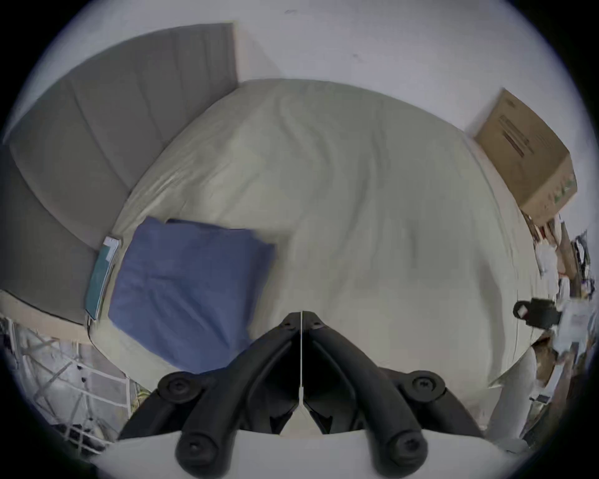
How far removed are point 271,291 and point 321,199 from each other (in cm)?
16.3

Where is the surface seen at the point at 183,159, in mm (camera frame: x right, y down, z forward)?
(-262, -183, 317)

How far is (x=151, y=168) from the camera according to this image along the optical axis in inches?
12.17

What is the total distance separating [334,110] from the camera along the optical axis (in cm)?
45.5

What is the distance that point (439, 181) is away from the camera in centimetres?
34.9

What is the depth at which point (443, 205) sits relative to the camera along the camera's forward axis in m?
0.31

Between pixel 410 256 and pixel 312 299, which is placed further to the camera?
pixel 410 256

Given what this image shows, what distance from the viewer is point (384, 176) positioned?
1.064 feet

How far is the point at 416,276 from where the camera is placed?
0.23 meters

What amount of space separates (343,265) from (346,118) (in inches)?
17.68

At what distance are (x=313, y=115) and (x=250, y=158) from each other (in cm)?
25.9

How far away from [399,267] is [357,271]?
72mm

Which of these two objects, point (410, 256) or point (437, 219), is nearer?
point (410, 256)

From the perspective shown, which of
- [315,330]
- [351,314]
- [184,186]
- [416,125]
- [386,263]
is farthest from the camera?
[416,125]

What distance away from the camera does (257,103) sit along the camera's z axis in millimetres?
452

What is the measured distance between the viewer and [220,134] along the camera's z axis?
1.182 ft

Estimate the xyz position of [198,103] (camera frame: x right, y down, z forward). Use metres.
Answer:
(-0.382, -0.518, 0.463)

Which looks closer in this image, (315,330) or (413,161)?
(315,330)

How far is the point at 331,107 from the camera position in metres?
0.47

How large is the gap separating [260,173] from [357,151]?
0.22m

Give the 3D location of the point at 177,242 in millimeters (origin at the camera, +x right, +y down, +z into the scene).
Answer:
(-186, 4, 230)

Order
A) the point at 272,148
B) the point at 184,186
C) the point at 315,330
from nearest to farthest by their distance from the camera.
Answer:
the point at 315,330, the point at 184,186, the point at 272,148

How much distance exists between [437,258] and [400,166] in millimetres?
227
